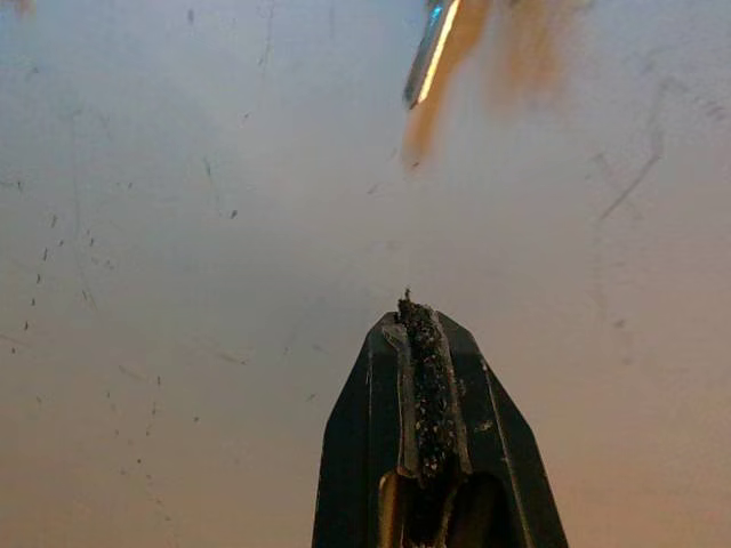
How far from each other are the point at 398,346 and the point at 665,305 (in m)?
0.074

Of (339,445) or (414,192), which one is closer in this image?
(339,445)

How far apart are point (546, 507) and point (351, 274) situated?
3.16 inches

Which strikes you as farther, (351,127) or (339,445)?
(351,127)

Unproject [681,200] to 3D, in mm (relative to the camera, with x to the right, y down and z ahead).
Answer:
(74, -16, 108)

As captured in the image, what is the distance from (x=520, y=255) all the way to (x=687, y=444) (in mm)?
69

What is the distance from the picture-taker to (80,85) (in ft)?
0.442

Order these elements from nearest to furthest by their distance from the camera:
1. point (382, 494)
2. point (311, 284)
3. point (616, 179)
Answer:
point (382, 494)
point (616, 179)
point (311, 284)

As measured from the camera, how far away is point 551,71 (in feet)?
0.344

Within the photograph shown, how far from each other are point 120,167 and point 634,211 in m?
0.143

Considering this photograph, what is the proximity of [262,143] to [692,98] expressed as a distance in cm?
10.4

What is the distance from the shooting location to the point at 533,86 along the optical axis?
0.349 feet

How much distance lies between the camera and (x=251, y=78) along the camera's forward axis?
0.401ft

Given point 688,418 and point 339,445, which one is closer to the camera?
point 339,445

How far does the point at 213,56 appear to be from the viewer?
123 millimetres

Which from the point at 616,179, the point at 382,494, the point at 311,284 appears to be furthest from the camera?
the point at 311,284

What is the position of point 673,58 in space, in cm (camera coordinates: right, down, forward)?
(6.7, -4.6, 10.0)

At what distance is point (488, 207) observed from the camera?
0.118 metres

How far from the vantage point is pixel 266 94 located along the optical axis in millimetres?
123

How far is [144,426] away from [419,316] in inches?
5.02

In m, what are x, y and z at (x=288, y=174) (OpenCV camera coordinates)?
(-0.021, -0.026, 0.127)

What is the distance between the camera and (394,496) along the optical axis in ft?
0.220

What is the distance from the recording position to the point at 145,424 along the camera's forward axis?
0.168m
